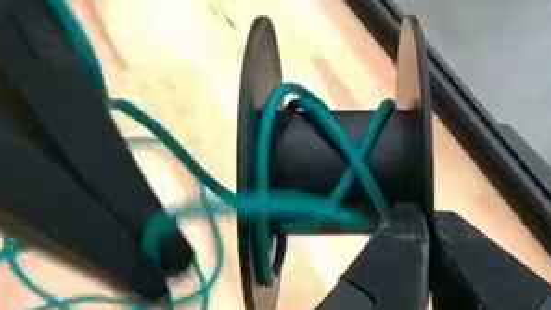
Query: How much further away from here is pixel (477, 0) than the dark spool @ (331, 171)? Measure in mm.
Result: 1993 millimetres.
Query: Does pixel (208, 283) lie farther from the camera than pixel (435, 38)? (yes/no)
Result: No.
Query: Give me the range from the camera to pixel (511, 64). Measure in mm.
Result: 1899 millimetres.
Query: Let me know the depth of pixel (327, 264). Measure in mm.
Result: 296 millimetres.
Query: Pixel (36, 32) is how far from the camera? Measure in mm.
Result: 101 millimetres.
Query: If I'm looking through this camera, how far away is pixel (505, 91)? Measure in mm.
Result: 1791 millimetres.
Query: distance from pixel (36, 32) to the dark spool @ (331, 171)? Measure in mm.
Result: 57 millimetres.
